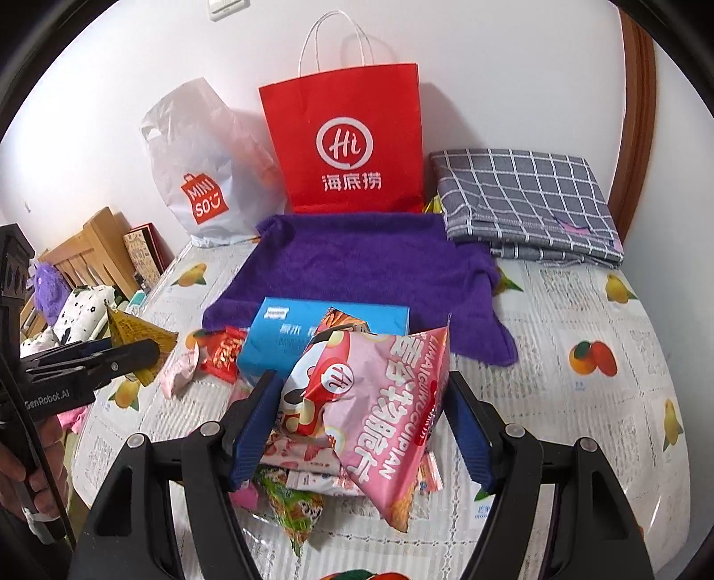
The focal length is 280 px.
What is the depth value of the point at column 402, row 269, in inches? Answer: 14.7 inches
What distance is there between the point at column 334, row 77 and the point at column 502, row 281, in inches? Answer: 14.3 inches
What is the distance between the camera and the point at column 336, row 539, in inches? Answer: 6.5 inches
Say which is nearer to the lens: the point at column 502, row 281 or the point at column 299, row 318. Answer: The point at column 299, row 318
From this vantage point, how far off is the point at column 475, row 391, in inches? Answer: 9.7 inches
